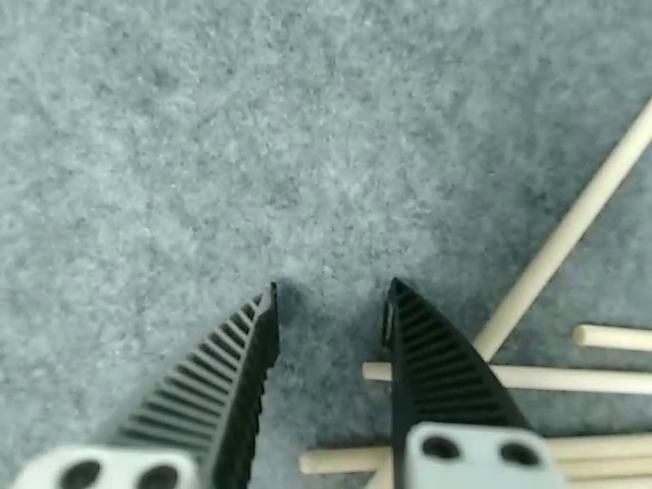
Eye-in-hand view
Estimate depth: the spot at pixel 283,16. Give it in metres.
0.110 metres
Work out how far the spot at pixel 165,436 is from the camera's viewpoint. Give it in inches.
3.1 inches
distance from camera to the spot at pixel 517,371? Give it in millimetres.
121 millimetres
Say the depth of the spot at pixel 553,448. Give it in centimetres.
12.3 centimetres
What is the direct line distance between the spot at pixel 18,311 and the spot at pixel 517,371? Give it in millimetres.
129 millimetres
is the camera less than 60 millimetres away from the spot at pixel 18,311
no
